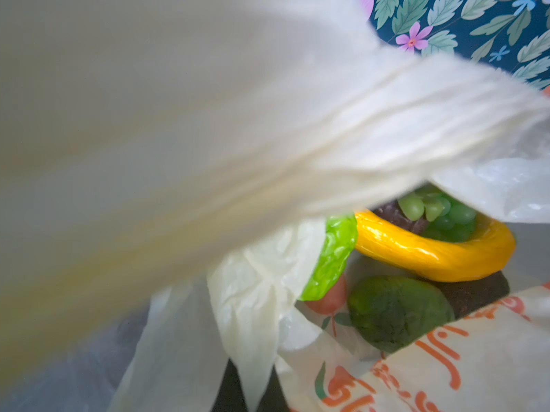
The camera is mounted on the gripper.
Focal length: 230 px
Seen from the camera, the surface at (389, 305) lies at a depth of 16.7 cm.
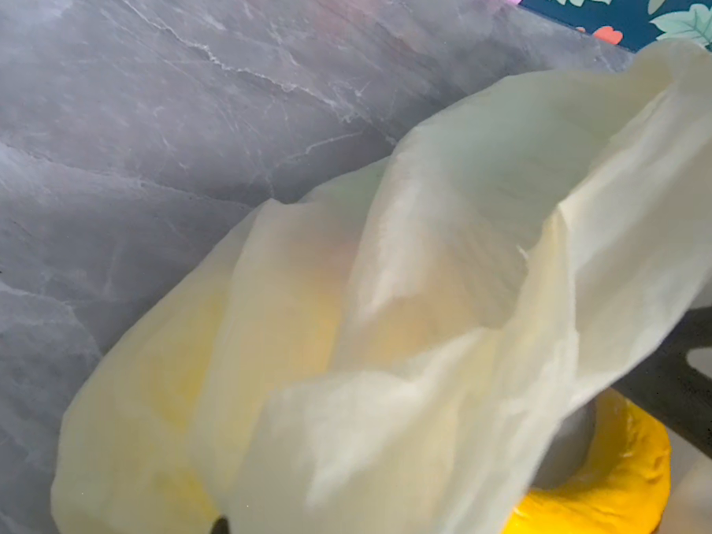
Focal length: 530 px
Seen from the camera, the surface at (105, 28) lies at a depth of 23.7 cm.
